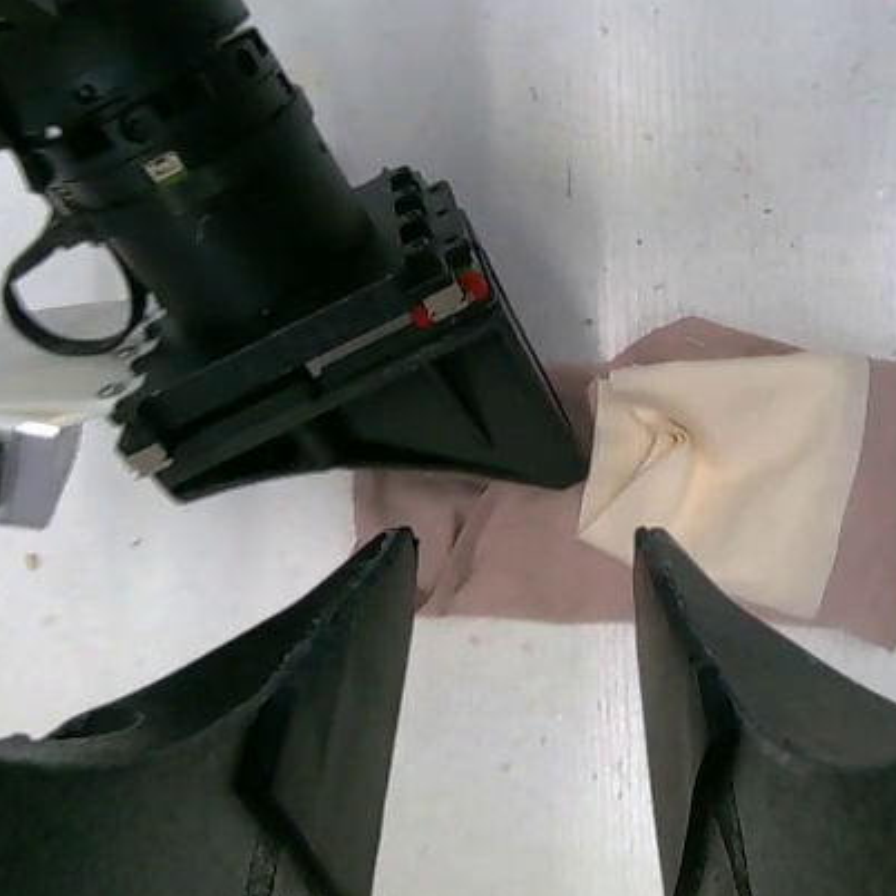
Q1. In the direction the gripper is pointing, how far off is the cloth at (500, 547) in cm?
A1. Roughly 7.5 cm

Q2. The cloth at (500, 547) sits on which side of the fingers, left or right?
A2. Left

